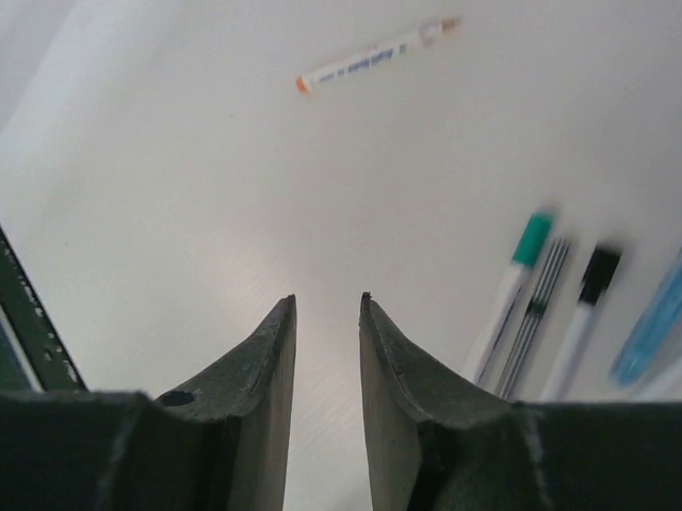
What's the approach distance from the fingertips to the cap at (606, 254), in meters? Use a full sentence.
Along the gripper's pointing direction, the cap at (606, 254) lies ahead of the fingertips by 0.071 meters.
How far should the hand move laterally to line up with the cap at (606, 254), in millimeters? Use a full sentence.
The left/right gap between the gripper fingers and the cap at (606, 254) measures 147 millimeters to the right.
